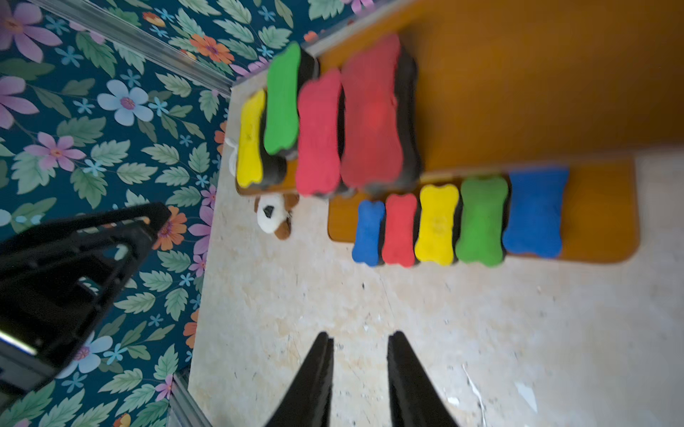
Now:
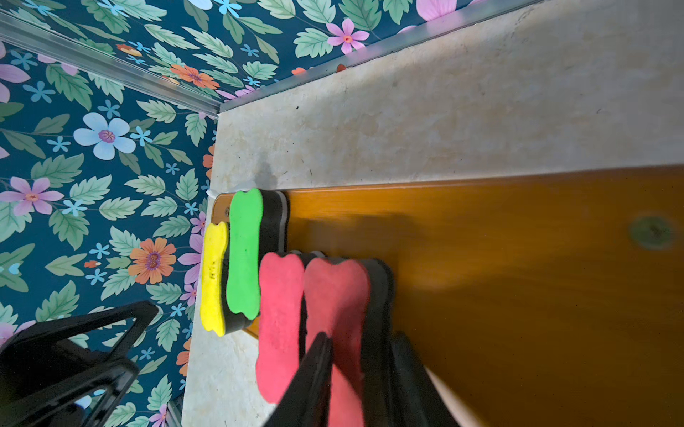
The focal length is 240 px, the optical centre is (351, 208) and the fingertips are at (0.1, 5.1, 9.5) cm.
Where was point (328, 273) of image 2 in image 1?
[364, 56]
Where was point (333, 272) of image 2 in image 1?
[369, 52]
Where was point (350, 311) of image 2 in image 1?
[384, 68]
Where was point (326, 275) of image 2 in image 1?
[363, 58]
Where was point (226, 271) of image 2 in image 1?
[264, 125]
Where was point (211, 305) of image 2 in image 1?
[248, 160]
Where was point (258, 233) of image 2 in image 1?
[296, 77]
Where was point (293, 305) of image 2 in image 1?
[331, 106]
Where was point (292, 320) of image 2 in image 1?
[330, 118]
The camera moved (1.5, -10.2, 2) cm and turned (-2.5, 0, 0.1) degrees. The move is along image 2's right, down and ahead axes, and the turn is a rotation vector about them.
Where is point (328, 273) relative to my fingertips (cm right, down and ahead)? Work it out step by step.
Same point in image 1: (364, 56)
Lens distortion: small
With the camera's turn undone = (364, 56) rotated by (2.5, 0, -0.1) degrees = (364, 41)
Shift in y = 41 − 273 = -232 px
Pixels from centre = 41 − 208 = -167 px
Depth = (focal length × move down − pixels from centre × move ahead) ÷ shift = (240 × (-10.2) − (-167) × 2) ÷ (-232) = (-2448 − (-334)) ÷ (-232) = -2114 ÷ (-232) = 9.1 cm
Right of the camera ≈ -0.9 cm
Down from the camera ≈ 2.3 cm
Offset = (right, down, depth) − fingertips = (-0.9, 2.3, 9.1) − (0.1, 5.1, 9.5) = (-1.0, -2.8, -0.4) cm
Between the fingers? no
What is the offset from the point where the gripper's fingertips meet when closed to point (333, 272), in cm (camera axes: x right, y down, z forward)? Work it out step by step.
Same point in image 1: (369, 52)
Lens distortion: small
With the camera's turn undone = (369, 52) rotated by (2.5, 0, -0.1) degrees = (369, 37)
Shift in y = 37 − 272 = -235 px
Pixels from centre = 37 − 208 = -171 px
Depth = (focal length × move down − pixels from centre × move ahead) ÷ shift = (240 × (-10.2) − (-171) × 2) ÷ (-235) = (-2448 − (-342)) ÷ (-235) = -2106 ÷ (-235) = 9.0 cm
Right of the camera = (x − centre x) × depth ÷ focal length = (333 − 351) × 9.0 ÷ 240 = -0.7 cm
Down from the camera = (y − centre y) × depth ÷ focal length = (272 − 208) × 9.0 ÷ 240 = 2.4 cm
Offset = (right, down, depth) − fingertips = (-0.7, 2.4, 9.0) − (0.1, 5.1, 9.5) = (-0.8, -2.7, -0.5) cm
Between the fingers? no
